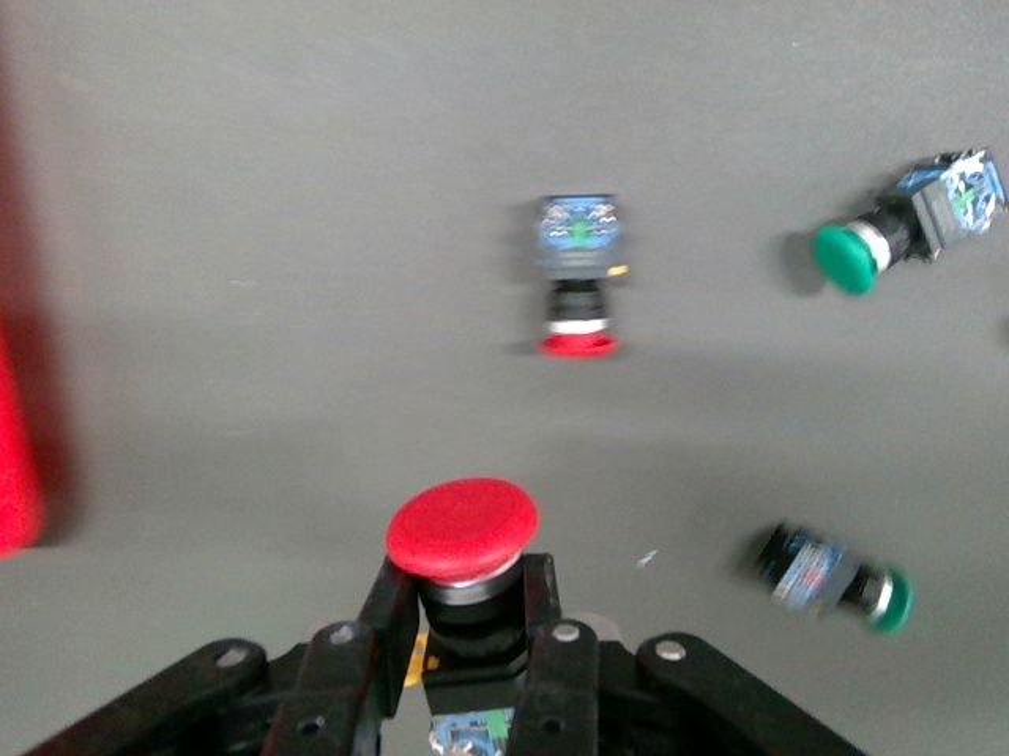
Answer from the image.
Do you know how wide the red-capped button seen at (461, 529) is? Spell it out.
Thirty-seven millimetres

